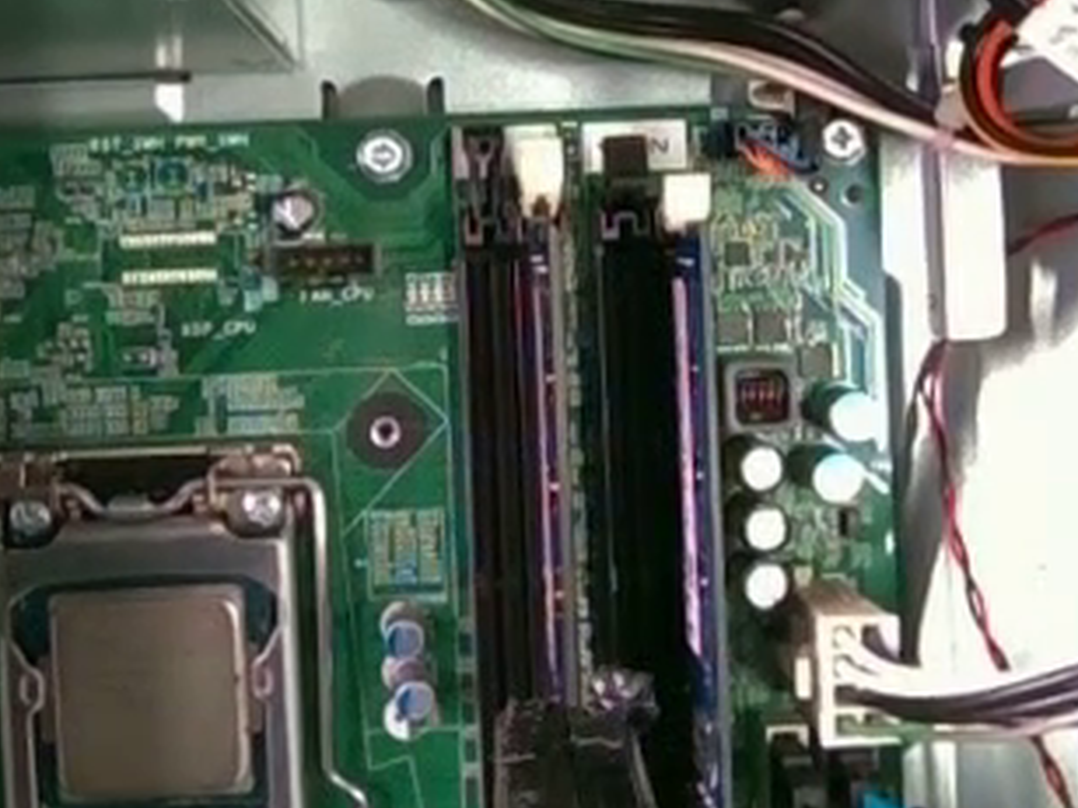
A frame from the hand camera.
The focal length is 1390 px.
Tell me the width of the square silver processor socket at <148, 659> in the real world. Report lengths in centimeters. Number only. 3.0
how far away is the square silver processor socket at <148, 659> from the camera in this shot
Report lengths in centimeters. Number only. 21.1
